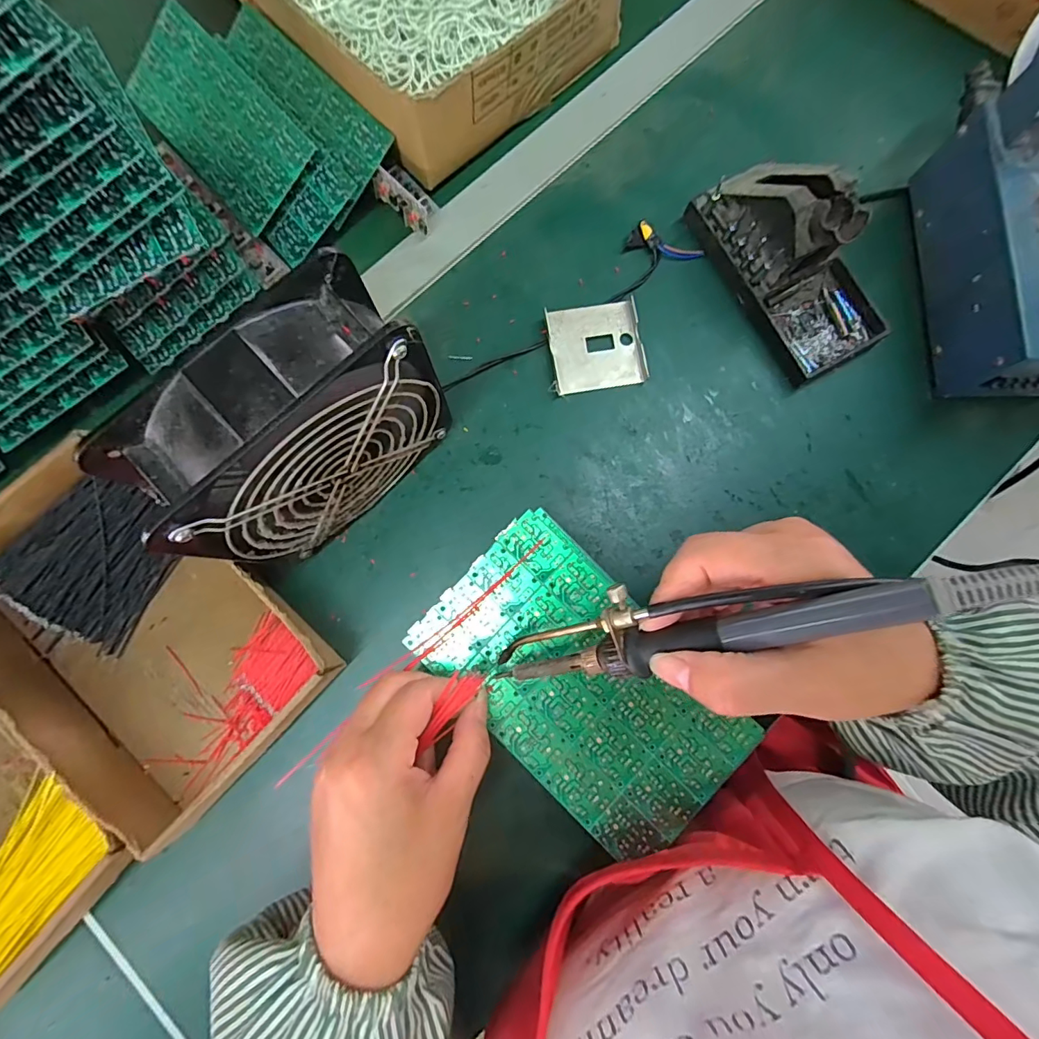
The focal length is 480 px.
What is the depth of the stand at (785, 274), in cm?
34.0
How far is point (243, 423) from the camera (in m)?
0.250
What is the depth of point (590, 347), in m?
0.356
